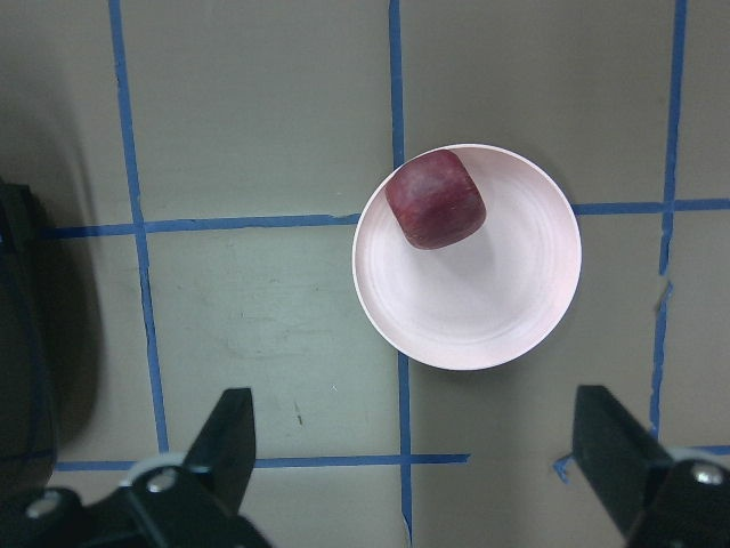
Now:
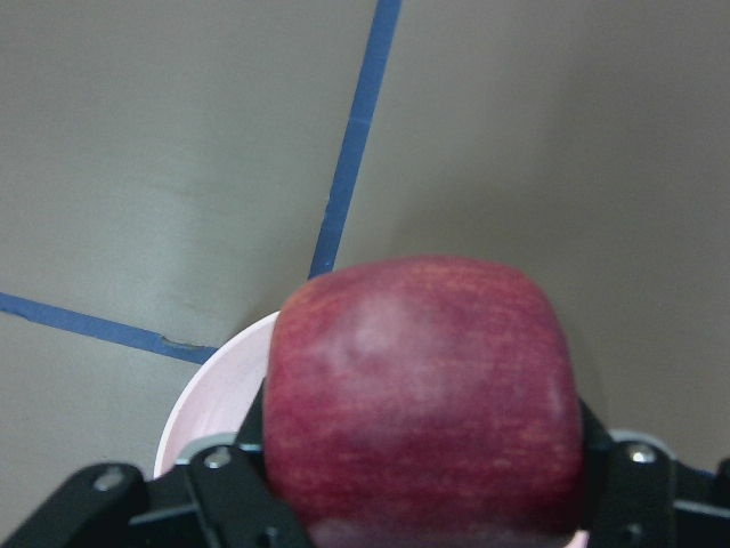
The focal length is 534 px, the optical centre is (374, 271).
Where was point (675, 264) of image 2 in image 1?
[576, 95]
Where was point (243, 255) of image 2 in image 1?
[359, 161]
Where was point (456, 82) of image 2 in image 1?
[437, 42]
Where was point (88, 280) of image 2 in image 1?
[288, 197]
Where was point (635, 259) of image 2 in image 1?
[554, 100]
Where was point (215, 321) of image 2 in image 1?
[354, 199]
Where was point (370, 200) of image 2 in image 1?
[412, 113]
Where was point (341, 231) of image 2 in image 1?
[403, 133]
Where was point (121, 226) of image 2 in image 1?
[297, 165]
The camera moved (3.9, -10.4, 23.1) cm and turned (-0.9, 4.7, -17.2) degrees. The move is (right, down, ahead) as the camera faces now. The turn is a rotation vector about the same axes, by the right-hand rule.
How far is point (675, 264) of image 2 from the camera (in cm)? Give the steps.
Same point in image 1: (576, 95)
Lens distortion: small
Without the rotation = (576, 95) rotated by (0.9, -4.7, 17.2) degrees = (571, 151)
Shift in y = 151 - 264 = -113 px
Pixels from centre = 151 - 271 = -120 px
Depth = (focal length * move down - pixels from centre * move ahead) / shift = (534 * (-10.4) - (-120) * 23.1) / (-113) = (-5553.6 - (-2772)) / (-113) = -2781.6 / (-113) = 24.6 cm
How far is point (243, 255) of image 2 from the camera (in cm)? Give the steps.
Same point in image 1: (359, 161)
Lens distortion: small
Without the rotation = (359, 161) rotated by (0.9, -4.7, 17.2) degrees = (350, 146)
Shift in y = 146 - 255 = -109 px
Pixels from centre = 146 - 271 = -125 px
Depth = (focal length * move down - pixels from centre * move ahead) / shift = (534 * (-10.4) - (-125) * 23.1) / (-109) = (-5553.6 - (-2887.5)) / (-109) = -2666.1 / (-109) = 24.5 cm
